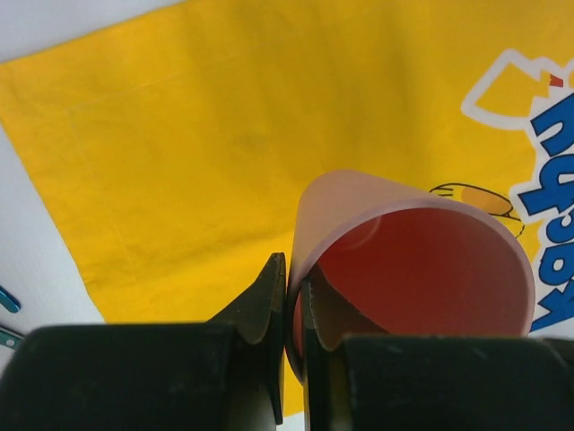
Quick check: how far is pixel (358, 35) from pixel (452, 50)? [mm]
About 79 mm.

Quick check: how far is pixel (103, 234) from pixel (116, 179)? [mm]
About 50 mm.

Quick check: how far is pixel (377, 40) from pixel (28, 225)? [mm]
About 320 mm.

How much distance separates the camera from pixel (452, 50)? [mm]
The depth is 279 mm.

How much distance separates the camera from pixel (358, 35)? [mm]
Approximately 270 mm.

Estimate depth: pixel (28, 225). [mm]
It's about 286 mm away.

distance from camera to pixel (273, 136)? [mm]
Close to 284 mm.

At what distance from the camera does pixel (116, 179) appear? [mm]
Pixel (116, 179) sits about 282 mm away.

